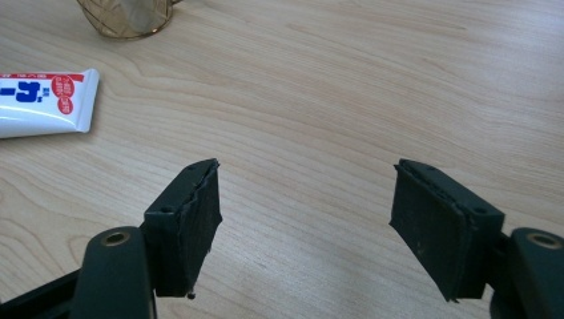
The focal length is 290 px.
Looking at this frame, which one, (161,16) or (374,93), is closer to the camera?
(374,93)

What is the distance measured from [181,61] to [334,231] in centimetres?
17.5

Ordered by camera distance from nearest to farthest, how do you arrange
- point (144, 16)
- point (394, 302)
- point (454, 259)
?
point (454, 259) → point (394, 302) → point (144, 16)

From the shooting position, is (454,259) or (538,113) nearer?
(454,259)

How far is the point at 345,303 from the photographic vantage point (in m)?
0.129

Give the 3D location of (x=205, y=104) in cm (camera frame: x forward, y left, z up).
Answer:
(20.1, 5.3, 3.8)

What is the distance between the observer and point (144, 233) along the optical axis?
0.067 meters

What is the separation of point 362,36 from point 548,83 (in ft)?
0.452

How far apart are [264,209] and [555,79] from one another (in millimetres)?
231

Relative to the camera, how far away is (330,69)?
21.9 cm

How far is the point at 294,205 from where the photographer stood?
0.514 ft

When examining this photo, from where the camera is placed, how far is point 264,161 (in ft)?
0.567

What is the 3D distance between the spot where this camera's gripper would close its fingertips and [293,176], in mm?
55

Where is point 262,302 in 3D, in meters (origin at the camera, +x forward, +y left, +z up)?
(0.130, 0.008, -0.065)

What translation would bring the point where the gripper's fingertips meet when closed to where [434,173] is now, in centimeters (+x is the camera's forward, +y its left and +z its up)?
(-2.6, -3.7, 0.2)

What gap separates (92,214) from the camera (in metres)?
0.155

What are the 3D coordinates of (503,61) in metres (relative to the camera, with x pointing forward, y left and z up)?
(0.221, -0.171, 0.075)

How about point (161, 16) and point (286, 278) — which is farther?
point (161, 16)

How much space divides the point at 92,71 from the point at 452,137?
9.87 inches

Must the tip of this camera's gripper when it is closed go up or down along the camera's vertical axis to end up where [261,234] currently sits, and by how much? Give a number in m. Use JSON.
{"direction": "down", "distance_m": 0.032}

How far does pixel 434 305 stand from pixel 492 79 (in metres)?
0.172

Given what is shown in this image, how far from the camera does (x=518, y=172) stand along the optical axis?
16.6 cm

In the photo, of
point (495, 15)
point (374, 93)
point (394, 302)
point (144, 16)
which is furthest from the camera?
point (495, 15)

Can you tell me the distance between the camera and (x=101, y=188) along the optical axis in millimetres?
165

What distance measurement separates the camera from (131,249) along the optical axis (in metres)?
0.062

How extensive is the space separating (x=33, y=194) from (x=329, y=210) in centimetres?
16.7

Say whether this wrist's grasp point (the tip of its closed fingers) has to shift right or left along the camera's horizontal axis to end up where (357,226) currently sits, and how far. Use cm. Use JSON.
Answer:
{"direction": "right", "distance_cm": 3.0}
